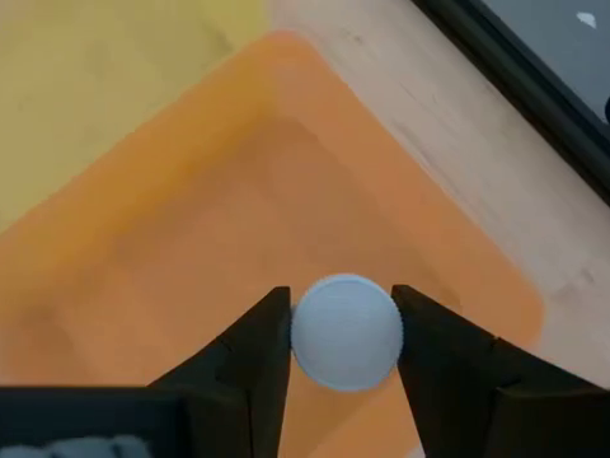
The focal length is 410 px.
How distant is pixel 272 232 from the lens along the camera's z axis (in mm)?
248

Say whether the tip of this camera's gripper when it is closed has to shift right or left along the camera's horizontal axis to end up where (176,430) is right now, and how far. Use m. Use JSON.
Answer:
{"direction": "left", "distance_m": 0.020}

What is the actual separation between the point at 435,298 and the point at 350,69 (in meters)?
0.151

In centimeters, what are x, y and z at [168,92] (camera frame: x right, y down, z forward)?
(-8.9, -8.9, 26.6)

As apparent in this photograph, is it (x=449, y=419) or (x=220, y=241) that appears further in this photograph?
(x=220, y=241)

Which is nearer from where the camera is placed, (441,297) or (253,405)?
(253,405)

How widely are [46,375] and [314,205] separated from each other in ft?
0.616

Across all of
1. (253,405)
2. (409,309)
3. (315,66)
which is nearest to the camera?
(253,405)

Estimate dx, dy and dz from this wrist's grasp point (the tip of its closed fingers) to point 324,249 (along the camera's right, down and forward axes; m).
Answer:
(0.003, -0.007, 0.135)

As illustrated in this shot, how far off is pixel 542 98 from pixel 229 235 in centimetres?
20.0

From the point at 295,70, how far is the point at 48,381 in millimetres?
232

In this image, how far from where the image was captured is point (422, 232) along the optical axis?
243 millimetres

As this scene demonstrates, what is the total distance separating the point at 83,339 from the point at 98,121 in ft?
0.450

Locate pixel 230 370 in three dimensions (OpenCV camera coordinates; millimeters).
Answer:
(-11, 22, 62)

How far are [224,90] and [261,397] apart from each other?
17.4cm

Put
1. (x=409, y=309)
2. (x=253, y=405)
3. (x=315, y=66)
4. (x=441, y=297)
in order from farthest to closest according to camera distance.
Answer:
(x=315, y=66) → (x=441, y=297) → (x=409, y=309) → (x=253, y=405)

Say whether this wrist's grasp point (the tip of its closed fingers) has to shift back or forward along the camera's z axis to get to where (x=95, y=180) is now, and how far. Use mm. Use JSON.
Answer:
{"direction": "forward", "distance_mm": 84}

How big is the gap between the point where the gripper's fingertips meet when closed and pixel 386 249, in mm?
140

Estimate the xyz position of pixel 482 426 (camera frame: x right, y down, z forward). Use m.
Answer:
(0.027, 0.030, 0.062)

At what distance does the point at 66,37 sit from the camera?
0.906ft

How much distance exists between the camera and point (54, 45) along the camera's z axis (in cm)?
27.6

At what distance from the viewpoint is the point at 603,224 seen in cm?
23.9

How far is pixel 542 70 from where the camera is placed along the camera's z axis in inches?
9.52

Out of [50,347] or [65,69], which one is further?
[65,69]

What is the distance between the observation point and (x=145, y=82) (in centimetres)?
26.8

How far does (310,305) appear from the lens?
9.8 cm

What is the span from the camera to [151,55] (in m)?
0.271
